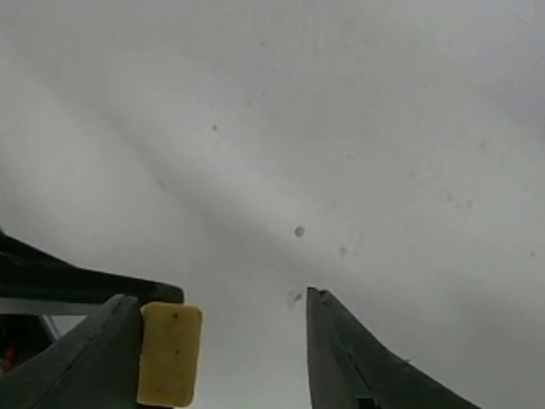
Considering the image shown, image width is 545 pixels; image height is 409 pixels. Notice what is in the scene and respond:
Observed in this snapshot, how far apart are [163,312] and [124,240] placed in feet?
0.810

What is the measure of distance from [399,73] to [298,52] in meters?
0.051

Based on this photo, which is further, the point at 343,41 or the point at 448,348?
the point at 343,41

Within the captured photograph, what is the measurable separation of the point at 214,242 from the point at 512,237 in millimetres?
154

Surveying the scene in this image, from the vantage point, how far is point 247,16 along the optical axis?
0.293m

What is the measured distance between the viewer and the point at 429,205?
0.227 metres

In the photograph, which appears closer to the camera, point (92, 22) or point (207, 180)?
point (207, 180)

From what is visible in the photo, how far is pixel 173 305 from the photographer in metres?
0.157

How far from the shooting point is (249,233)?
11.94 inches

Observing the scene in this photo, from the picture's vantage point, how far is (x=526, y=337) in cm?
20.4

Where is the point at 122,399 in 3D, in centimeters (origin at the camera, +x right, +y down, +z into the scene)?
(-2.6, 3.4, 11.9)

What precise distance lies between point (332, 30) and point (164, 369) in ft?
0.491

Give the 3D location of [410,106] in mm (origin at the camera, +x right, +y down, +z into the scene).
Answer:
(45, -32, 231)

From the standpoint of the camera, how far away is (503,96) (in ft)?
0.669

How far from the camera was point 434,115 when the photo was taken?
22.3 cm

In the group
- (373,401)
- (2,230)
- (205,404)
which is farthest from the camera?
(2,230)

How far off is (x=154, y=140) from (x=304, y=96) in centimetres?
11.7

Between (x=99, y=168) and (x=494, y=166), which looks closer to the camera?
(x=494, y=166)

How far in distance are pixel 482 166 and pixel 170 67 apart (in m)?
0.183

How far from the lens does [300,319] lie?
28.1 centimetres

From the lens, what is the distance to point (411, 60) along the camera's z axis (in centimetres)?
22.8

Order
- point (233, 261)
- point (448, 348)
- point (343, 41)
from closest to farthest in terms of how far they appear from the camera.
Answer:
point (448, 348) < point (343, 41) < point (233, 261)

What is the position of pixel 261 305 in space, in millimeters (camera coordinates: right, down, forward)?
(-5, 44, 301)
